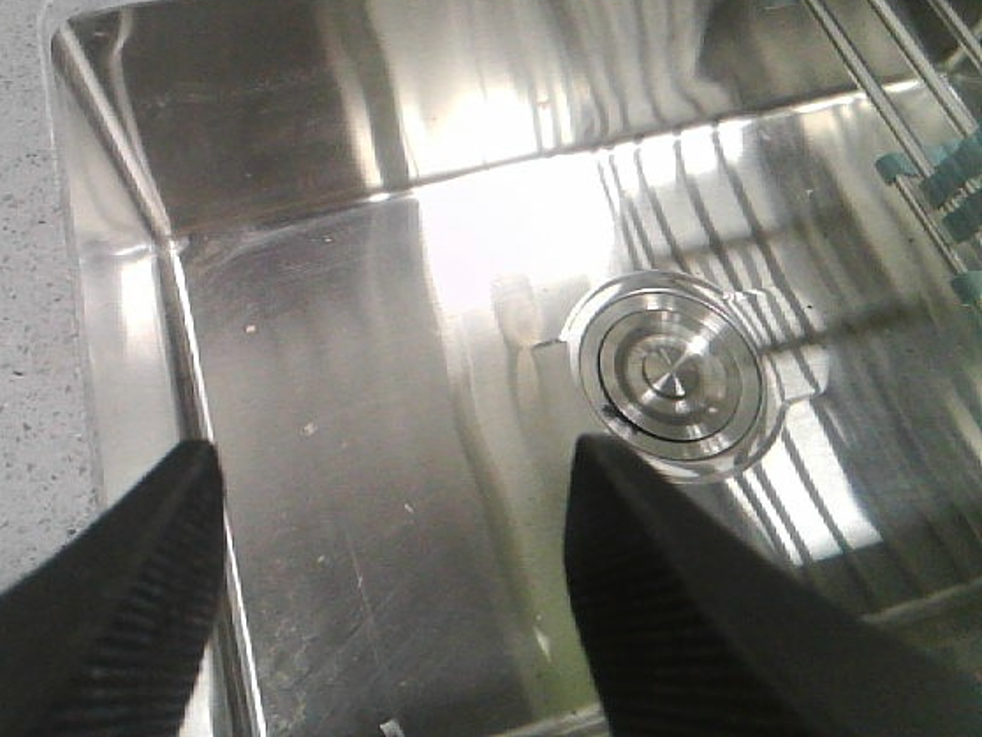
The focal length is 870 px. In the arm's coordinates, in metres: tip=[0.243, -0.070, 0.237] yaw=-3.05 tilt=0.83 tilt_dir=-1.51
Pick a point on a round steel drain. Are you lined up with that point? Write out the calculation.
Round steel drain: at (671, 373)
Where the gripper would land if lowered straight down: (357, 651)
Error right in the image: about 0.187 m
Error up in the image: about 0.156 m
Image right, in the arm's axes = (cos(yaw), sin(yaw)) = (cos(-3.05), sin(-3.05)) = (-0.996, -0.091)
Image up, in the arm's axes = (-sin(yaw), cos(yaw)) = (0.091, -0.996)
Move = error right * image right + error up * image up = 0.187 * (-0.996, -0.091) + 0.156 * (0.091, -0.996) = (-0.172, -0.172) m
Target = tip + move = (0.243, -0.070) + (-0.172, -0.172) = (0.071, -0.242) m
Length of the move = sqrt((-0.172)^2 + (-0.172)^2) = 0.243 m
Lined up (within 0.02 m)? 0.243 >= 0.02, so no
